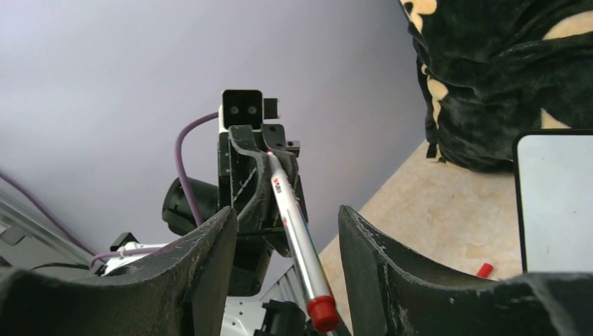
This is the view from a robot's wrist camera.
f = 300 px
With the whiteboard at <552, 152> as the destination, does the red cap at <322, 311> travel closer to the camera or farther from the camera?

farther

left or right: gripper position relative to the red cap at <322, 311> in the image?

left

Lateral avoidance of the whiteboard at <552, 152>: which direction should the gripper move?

left

